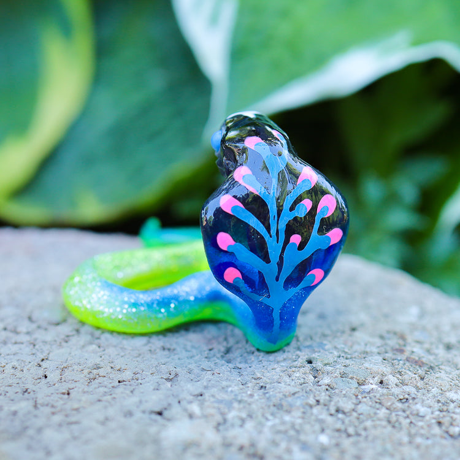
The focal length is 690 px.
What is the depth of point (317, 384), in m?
0.106
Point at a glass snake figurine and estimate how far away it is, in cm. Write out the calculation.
Location: (240, 247)
Opposite edges: (97, 325), (333, 186)
Apparent size = √((333 − 97)² + (325 − 186)²) = 274 px
True size ≈ 4.4 cm
Distance from the camera = focal length × true size ÷ apparent size = 690 × 4.4 ÷ 274 = 11.1 cm
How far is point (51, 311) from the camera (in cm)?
13.0
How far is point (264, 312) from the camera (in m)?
0.112
